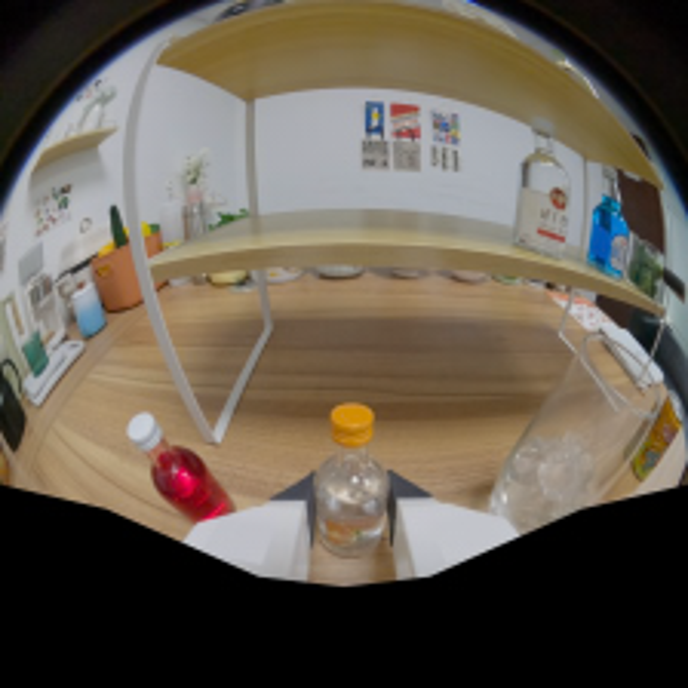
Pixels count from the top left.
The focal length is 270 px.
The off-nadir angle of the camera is 57°.
